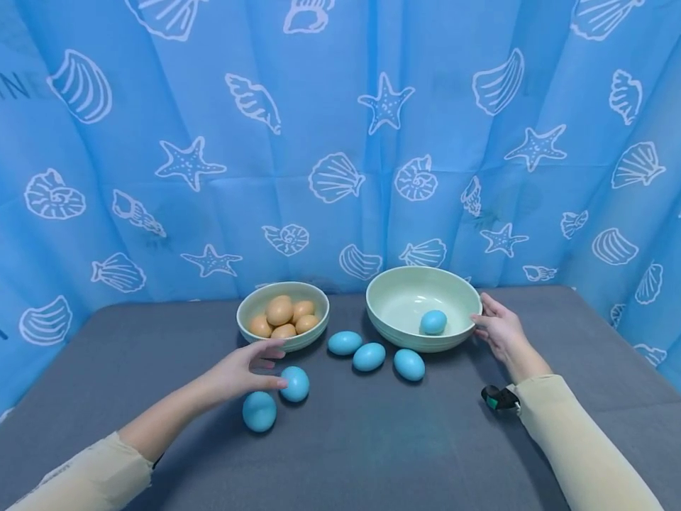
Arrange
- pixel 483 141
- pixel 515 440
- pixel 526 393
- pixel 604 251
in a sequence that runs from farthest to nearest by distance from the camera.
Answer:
1. pixel 604 251
2. pixel 483 141
3. pixel 515 440
4. pixel 526 393

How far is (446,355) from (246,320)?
353mm

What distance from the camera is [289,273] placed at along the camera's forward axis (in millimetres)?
707

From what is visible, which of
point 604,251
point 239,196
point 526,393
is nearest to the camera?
point 526,393

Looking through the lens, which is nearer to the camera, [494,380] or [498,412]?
[498,412]

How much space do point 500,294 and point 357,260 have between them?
0.331 metres

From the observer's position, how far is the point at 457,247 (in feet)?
2.249

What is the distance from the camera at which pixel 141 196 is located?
1.966 feet

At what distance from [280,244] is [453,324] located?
14.45 inches

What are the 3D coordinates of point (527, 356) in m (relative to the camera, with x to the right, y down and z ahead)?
(0.252, 0.151, 0.433)

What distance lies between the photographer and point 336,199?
24.13 inches

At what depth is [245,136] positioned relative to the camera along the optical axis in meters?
0.534

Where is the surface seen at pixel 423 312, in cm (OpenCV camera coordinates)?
(15.8, 12.2, 63.0)

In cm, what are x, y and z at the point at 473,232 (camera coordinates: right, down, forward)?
(27.3, -5.2, 66.5)

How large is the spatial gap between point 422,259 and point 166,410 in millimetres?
488

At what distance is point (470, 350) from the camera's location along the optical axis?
1.904 ft

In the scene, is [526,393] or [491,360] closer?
[526,393]

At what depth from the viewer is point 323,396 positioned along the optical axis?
1.703ft

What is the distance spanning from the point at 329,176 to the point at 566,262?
23.50 inches

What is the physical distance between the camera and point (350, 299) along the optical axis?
0.711 meters

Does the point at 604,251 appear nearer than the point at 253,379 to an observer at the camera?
No

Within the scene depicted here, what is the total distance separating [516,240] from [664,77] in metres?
0.362

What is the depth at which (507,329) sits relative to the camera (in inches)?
18.57
